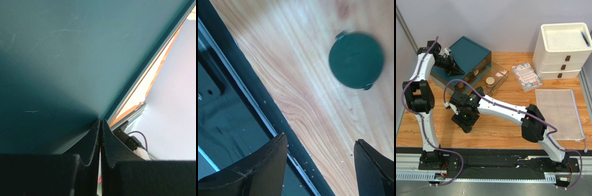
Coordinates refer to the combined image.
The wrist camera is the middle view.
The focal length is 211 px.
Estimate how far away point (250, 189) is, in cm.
7.5
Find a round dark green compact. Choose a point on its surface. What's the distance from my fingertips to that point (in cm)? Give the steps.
Where the fingertips would meet: pixel (320, 141), depth ≈ 14.9 cm
Round dark green compact: pixel (356, 60), depth ≈ 20.0 cm
Forward = object depth - fingertip depth = 20.0 - 14.9 = 5.1 cm
Right of the fingertips ≈ 3.4 cm
Down from the fingertips ≈ -7.1 cm
Straight-line distance = √(forward² + right² + down²) = √(5.1² + 3.4² + (-7.1)²) = 9.4 cm
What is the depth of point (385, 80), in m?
0.209
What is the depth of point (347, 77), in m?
0.210
